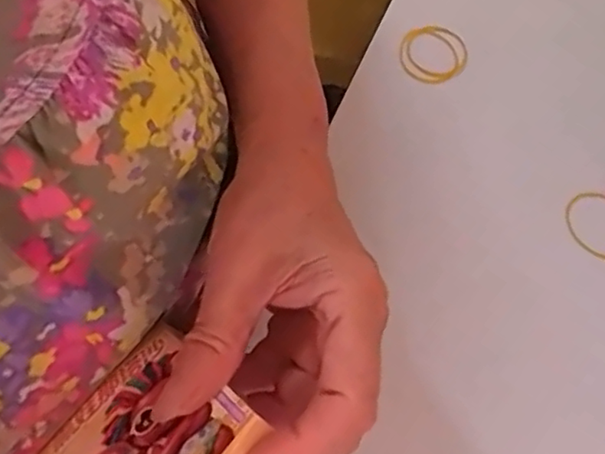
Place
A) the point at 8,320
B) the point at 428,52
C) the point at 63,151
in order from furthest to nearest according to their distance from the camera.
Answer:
the point at 428,52 > the point at 8,320 > the point at 63,151

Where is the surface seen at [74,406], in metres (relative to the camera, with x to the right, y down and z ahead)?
(-0.088, 0.068, 0.251)

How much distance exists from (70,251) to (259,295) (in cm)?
6.7

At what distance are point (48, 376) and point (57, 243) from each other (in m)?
0.06

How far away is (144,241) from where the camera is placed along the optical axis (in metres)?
0.25

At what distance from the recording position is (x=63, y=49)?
178 mm

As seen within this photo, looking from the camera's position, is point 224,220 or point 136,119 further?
point 224,220

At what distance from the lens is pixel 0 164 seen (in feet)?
0.59

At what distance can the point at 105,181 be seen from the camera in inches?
8.11

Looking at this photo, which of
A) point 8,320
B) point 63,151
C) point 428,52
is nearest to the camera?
point 63,151

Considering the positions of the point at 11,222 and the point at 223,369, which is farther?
the point at 223,369

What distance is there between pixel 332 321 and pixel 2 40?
0.14 metres

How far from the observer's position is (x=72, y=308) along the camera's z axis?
219 mm

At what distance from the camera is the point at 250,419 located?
212 mm

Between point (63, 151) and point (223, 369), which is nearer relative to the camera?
point (63, 151)

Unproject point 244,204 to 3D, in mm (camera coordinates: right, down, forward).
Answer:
(-22, -10, 237)

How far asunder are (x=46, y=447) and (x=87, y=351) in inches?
1.51

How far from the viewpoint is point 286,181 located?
9.58 inches

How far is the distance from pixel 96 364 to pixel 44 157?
0.313 ft

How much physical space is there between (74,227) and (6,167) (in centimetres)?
3.4

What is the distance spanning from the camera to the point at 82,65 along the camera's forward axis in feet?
0.61

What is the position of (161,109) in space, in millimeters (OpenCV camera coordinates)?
(-51, -43, 218)

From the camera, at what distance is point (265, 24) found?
27.6 cm
